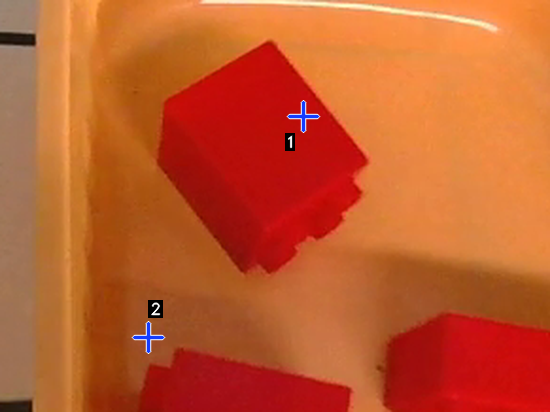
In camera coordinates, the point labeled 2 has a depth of 17.9 cm.
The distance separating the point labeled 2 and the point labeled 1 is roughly 6.4 cm.
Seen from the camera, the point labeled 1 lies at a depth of 17.8 cm.
